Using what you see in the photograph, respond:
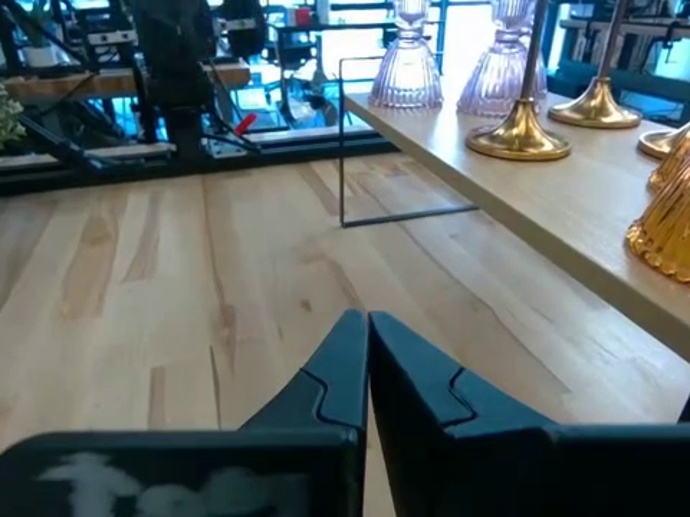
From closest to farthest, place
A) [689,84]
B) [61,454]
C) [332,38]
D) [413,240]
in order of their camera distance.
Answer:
[61,454]
[413,240]
[689,84]
[332,38]

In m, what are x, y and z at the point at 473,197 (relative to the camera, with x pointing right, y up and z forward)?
(0.071, 0.034, 0.260)

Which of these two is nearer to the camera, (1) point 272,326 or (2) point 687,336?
(2) point 687,336

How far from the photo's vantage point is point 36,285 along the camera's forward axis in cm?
43.6

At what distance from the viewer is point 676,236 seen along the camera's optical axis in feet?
0.568

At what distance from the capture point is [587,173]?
0.879ft

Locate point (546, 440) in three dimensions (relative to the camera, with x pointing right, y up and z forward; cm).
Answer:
(1.7, -1.5, 3.9)

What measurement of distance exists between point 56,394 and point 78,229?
0.283m

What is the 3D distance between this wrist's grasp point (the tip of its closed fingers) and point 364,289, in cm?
31.9

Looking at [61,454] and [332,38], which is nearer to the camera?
[61,454]

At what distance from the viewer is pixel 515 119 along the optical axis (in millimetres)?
299

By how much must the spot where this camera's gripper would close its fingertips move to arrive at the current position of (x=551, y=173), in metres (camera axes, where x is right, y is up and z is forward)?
(0.110, 0.067, 0.159)

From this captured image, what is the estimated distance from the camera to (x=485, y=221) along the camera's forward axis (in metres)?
0.549

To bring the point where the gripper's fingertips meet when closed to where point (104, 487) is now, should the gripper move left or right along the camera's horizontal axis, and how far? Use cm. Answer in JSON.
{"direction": "left", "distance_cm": 2.5}

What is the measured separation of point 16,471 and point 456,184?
267 millimetres

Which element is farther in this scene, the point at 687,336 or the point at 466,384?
the point at 687,336

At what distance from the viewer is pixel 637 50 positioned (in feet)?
10.544

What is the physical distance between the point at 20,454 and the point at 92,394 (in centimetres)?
33.0

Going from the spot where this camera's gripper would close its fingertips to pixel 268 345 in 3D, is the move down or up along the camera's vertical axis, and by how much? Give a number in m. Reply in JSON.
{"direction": "down", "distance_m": 0.050}

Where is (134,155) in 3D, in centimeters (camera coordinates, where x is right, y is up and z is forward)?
(-31.7, 15.5, 69.2)

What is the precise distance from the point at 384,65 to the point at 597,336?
0.949 ft

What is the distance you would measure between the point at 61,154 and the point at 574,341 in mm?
655

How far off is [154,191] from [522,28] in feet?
1.614

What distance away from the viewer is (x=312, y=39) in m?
4.417

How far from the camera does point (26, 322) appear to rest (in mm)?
385

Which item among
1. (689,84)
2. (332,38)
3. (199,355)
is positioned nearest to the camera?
(199,355)

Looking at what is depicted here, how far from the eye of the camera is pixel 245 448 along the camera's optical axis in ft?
0.111
